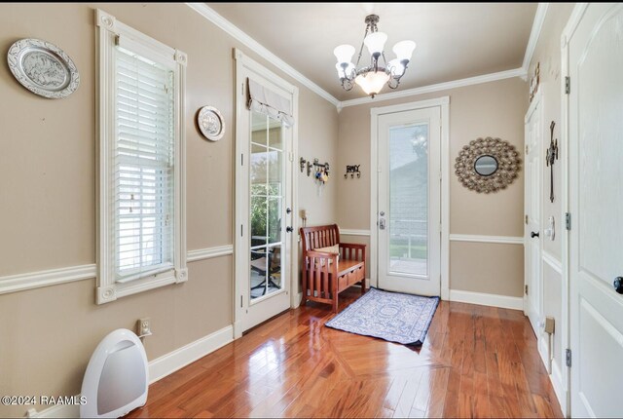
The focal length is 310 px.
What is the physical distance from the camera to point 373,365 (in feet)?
7.22

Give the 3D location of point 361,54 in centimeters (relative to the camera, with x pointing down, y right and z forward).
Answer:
(-150, 48, 298)

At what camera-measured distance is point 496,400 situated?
1807mm

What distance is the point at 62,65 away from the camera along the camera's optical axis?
159 cm

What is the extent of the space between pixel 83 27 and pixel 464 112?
3658 millimetres

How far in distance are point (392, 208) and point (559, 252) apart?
2237mm

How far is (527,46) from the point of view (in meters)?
2.85

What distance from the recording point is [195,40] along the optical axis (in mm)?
2297

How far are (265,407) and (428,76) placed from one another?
3565 millimetres

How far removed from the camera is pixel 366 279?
13.9 ft

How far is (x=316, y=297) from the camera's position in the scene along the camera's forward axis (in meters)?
3.44

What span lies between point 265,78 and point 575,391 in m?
3.20

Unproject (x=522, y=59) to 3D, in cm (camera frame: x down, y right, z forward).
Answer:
(-152, 214, 313)

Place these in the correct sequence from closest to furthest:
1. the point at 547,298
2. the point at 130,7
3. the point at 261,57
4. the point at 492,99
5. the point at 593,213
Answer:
the point at 593,213, the point at 130,7, the point at 547,298, the point at 261,57, the point at 492,99

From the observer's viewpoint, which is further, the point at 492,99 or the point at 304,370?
the point at 492,99

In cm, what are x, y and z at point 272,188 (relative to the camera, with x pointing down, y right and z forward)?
(-21, -40, 313)

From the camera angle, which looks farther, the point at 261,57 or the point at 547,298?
the point at 261,57

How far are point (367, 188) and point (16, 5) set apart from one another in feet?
11.8

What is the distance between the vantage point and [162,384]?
1.98m

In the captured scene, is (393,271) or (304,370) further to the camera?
(393,271)

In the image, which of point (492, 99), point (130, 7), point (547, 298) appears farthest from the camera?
point (492, 99)

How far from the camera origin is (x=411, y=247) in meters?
3.96

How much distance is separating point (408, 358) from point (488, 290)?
180cm
